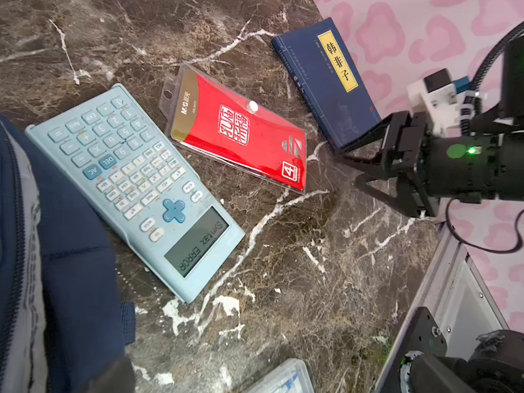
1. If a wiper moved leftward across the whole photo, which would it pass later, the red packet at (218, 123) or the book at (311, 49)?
the red packet
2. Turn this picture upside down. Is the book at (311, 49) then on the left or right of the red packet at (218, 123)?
left
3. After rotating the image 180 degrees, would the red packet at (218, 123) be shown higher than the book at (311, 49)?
yes
